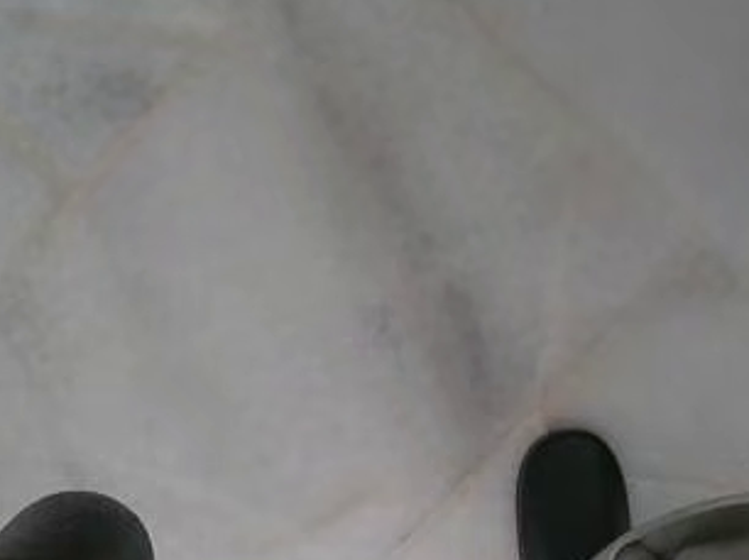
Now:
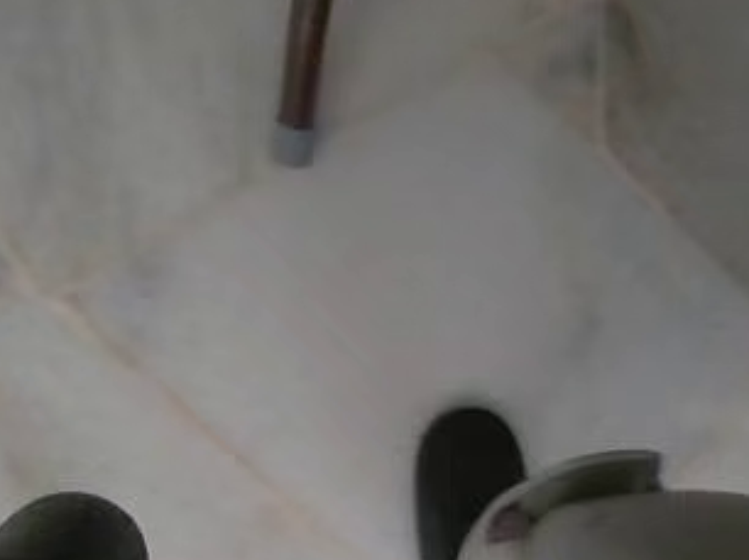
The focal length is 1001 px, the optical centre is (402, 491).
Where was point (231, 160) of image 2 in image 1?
out of view
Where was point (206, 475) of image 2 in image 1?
[524, 113]
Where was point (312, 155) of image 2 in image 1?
out of view
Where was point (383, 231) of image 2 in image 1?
out of view
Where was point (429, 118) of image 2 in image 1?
out of view
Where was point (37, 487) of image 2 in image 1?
[351, 124]
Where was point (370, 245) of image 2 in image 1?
out of view
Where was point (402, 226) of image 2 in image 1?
out of view
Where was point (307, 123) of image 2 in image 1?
out of view
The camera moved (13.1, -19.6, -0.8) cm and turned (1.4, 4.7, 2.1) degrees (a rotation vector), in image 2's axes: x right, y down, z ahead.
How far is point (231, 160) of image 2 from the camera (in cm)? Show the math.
Match in image 1: out of view, so can't triangulate
Depth ≈ 56.9 cm
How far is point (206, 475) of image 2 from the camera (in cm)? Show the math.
Match in image 1: (524, 113)
Lens distortion: small
With the camera's turn undone = (524, 113) rotated by (-1.4, -4.7, -2.1) degrees = (427, 140)
Parallax in y = 140 - 475 = -335 px
Pixels from centre = 140 - 491 = -351 px
Depth = (focal length × move down - pixels from centre × move ahead) / parallax = (1001 × (-19.6) - (-351) × (-0.8)) / (-335) = (-19619.6 - 280.8) / (-335) = -19900.4 / (-335) = 59.4 cm
